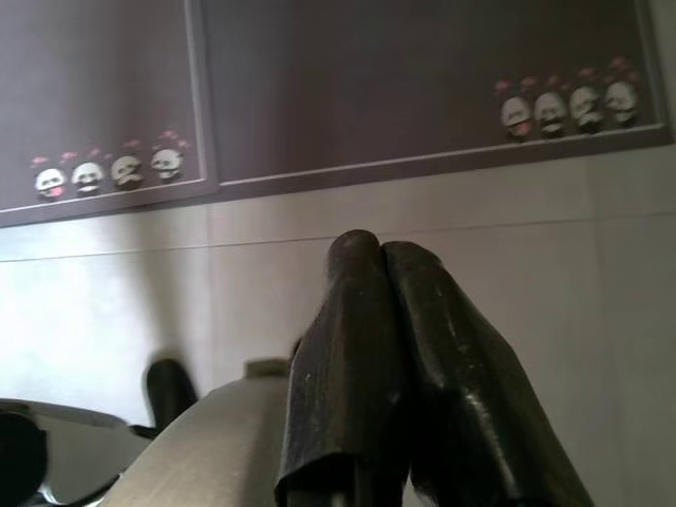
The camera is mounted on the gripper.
- Give me the range from the camera to the spot at (30, 383). [millimeters]
- 670 mm
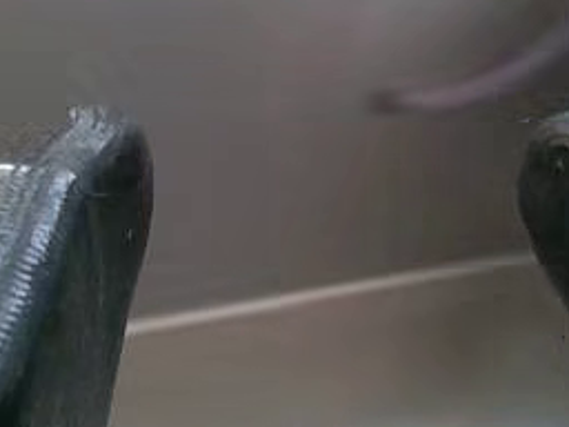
- Give me the range from the camera to the spot at (301, 412). [millimeters]
- 456 mm
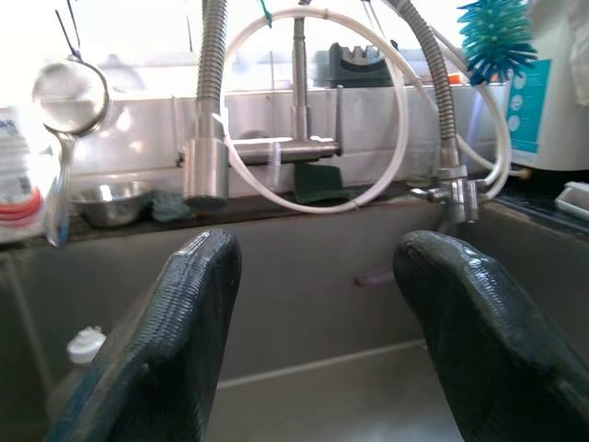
- Give me the range from the camera to the spot at (61, 296). [millimeters]
- 386 mm
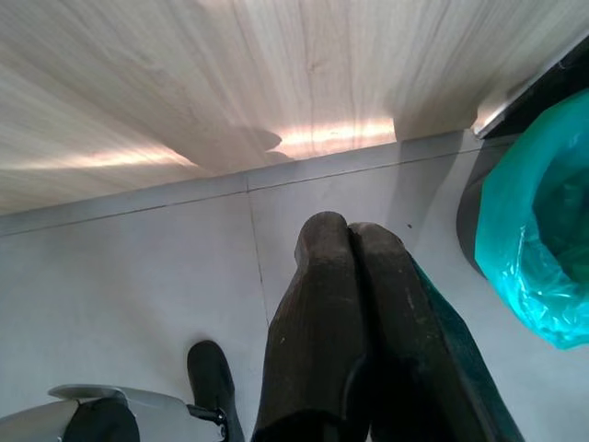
- Give me the range from the camera to the spot at (26, 85). [millimeters]
- 301 mm
